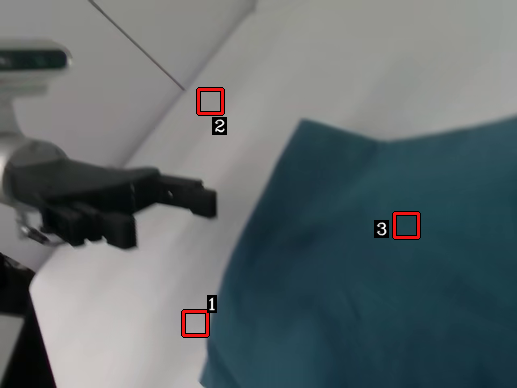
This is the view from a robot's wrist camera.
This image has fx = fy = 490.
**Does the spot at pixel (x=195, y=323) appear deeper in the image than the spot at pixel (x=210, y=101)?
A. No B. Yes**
A. No

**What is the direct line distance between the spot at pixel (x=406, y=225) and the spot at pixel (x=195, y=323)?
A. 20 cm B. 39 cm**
A. 20 cm

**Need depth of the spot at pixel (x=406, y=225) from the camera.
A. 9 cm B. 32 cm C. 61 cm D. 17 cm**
B. 32 cm

